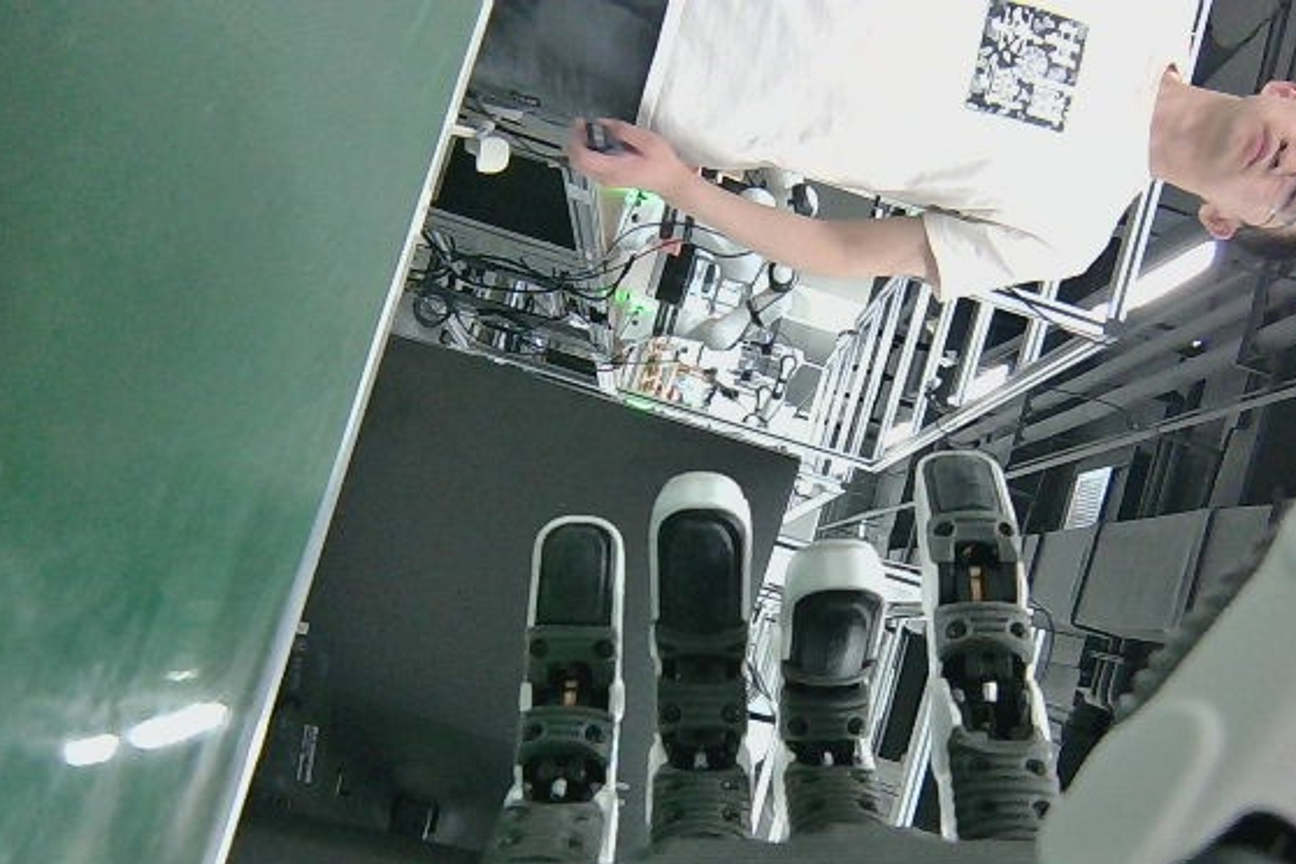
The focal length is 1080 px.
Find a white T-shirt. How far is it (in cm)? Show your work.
Location: (997, 117)
Edge pixels: (679, 148), (1146, 148)
Size in pixels = 1146 − 679 = 467 px
Real size ≈ 60.6 cm
Distance = focal length × real size ÷ size in pixels = 1080 × 60.6 ÷ 467 = 140.1 cm
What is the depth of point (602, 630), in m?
0.209
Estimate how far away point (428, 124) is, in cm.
22.4
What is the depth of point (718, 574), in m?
0.204
